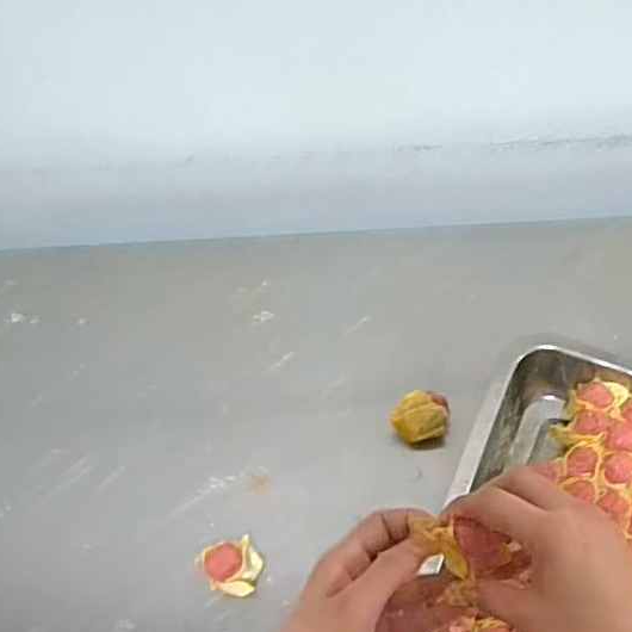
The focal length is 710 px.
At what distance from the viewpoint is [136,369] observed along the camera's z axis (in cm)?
63.1

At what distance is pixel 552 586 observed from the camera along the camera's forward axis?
0.976ft

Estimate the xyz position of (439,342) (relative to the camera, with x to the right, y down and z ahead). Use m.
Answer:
(0.106, 0.024, 0.600)

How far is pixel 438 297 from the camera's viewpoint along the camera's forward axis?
0.622 m

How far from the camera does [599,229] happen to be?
65.3 centimetres

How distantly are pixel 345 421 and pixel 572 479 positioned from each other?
0.187 meters

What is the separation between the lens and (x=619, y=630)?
0.280 meters

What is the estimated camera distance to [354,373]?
58.7 cm

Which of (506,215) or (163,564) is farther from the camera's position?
(506,215)

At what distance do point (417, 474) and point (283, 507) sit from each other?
0.351 feet

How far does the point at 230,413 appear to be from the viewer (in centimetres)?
59.0

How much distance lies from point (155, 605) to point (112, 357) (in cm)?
21.9

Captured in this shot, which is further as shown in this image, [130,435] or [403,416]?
[130,435]

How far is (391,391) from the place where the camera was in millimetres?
577

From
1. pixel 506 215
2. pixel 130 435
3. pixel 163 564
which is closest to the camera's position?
pixel 163 564

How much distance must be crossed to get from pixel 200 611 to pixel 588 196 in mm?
487

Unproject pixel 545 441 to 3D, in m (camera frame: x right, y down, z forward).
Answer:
(0.180, 0.098, 0.527)

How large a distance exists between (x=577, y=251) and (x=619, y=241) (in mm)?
44

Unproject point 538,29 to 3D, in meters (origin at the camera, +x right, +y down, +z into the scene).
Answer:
(0.185, -0.231, 0.601)

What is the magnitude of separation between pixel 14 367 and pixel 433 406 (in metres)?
0.350

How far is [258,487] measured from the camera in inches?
21.84

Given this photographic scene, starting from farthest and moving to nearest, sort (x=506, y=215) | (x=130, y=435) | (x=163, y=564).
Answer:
(x=506, y=215) → (x=130, y=435) → (x=163, y=564)

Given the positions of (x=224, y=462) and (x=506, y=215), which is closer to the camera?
(x=224, y=462)
